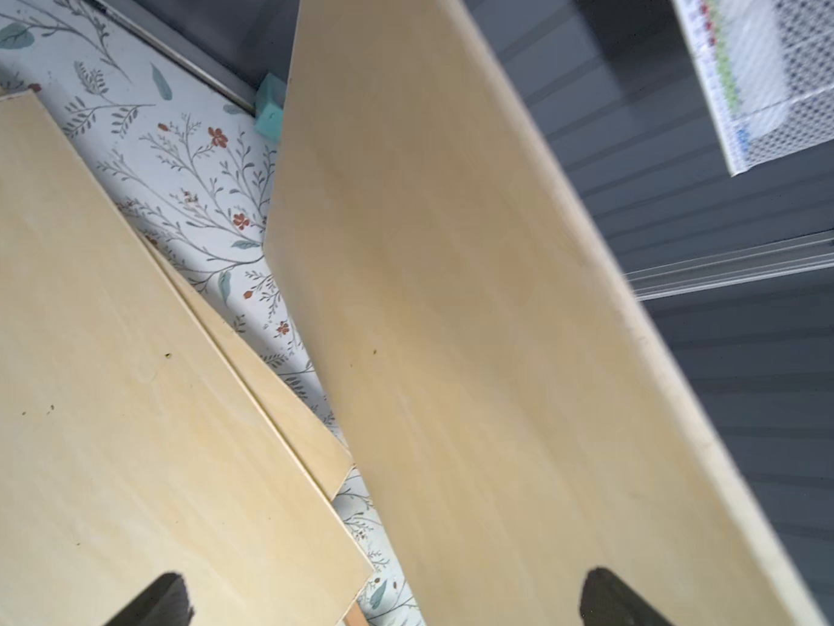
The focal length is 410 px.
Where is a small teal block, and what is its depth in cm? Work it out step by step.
Position in the image: (269, 109)
Edge pixels: (265, 137), (272, 74)
Size in the image = √((272 - 265)² + (137 - 74)²) = 63 px
True size ≈ 6.1 cm
Distance = focal length · true size / size in the image = 410 · 6.1 / 63 = 39.7 cm
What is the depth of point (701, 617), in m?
0.129
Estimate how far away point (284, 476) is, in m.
0.354
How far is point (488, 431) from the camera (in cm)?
19.5
